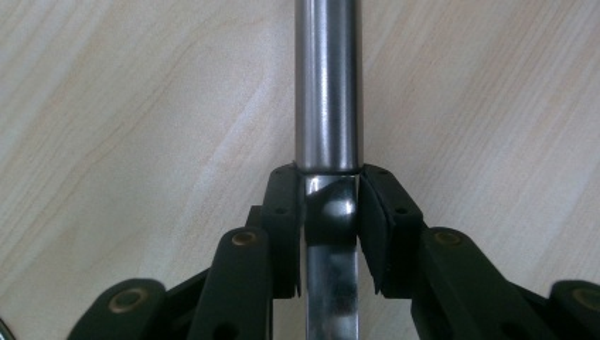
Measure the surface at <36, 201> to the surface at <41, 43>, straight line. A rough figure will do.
~0.06 m

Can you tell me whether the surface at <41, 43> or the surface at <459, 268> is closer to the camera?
the surface at <459, 268>

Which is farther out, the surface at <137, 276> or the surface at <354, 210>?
the surface at <137, 276>

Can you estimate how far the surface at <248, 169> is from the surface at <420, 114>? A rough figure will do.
~0.07 m

